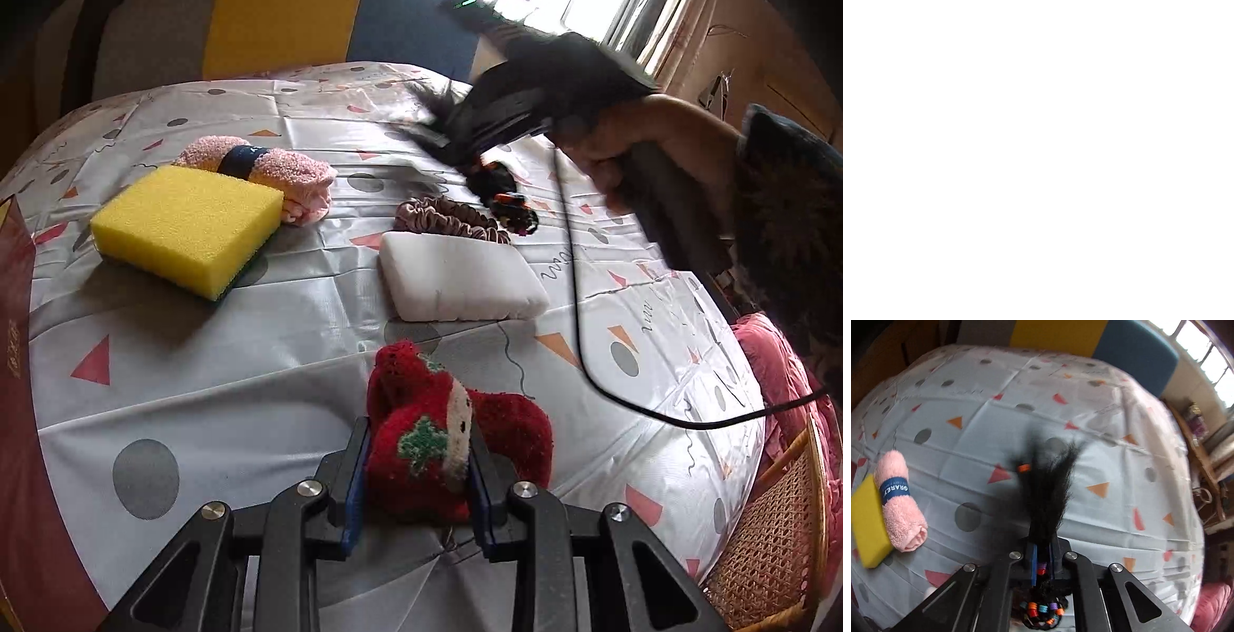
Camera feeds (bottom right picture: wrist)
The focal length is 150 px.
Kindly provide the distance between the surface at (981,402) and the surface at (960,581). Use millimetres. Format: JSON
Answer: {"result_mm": 250}
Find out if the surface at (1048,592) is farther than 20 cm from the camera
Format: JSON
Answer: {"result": false}
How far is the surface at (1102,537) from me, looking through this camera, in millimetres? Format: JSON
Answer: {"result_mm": 160}
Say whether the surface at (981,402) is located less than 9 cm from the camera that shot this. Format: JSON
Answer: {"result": false}
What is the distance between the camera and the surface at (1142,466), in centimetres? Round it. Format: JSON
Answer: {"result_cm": 21}
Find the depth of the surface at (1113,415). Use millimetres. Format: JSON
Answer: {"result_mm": 242}
